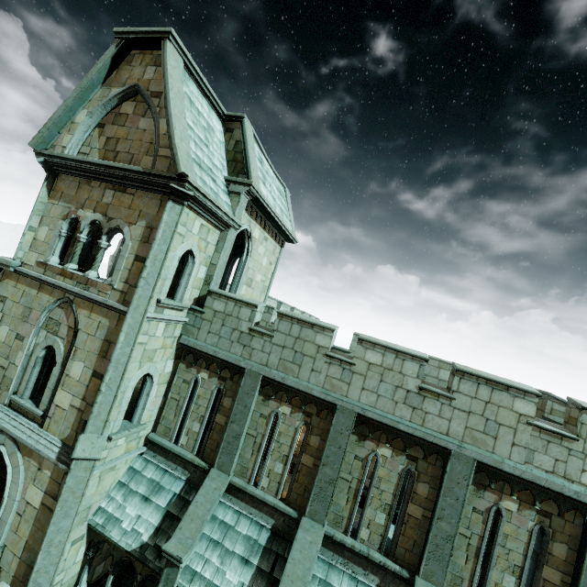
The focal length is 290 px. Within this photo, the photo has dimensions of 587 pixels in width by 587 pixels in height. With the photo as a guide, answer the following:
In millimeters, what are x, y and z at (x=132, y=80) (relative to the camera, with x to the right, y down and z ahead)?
(-5420, -7180, 9883)

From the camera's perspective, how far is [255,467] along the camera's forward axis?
9.44 metres

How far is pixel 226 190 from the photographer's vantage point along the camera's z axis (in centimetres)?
1152

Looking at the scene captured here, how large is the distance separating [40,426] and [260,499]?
7.08 m

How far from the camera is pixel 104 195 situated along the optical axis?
32.2ft

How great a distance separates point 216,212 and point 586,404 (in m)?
11.9

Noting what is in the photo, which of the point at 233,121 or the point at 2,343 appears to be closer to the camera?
the point at 2,343

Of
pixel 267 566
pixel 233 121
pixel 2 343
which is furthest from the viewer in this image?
pixel 233 121

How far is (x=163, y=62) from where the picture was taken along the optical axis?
9.12m

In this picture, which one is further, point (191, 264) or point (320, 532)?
point (191, 264)

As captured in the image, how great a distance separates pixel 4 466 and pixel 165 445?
14.9 feet

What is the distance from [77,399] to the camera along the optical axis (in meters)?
8.74

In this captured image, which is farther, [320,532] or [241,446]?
[241,446]

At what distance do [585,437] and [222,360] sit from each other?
10.3 m

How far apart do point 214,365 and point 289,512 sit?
510 cm

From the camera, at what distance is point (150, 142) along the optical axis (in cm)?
959

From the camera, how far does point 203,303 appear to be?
11141 mm

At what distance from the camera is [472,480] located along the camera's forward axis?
25.9ft

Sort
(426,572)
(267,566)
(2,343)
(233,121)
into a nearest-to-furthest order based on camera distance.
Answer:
1. (426,572)
2. (267,566)
3. (2,343)
4. (233,121)

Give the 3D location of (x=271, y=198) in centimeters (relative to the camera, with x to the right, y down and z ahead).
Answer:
(-103, -454, 1403)

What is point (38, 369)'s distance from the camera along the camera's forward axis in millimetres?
9562

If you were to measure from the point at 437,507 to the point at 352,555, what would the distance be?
9.18 feet

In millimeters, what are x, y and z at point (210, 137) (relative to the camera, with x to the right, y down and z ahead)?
(-3188, -6007, 11273)
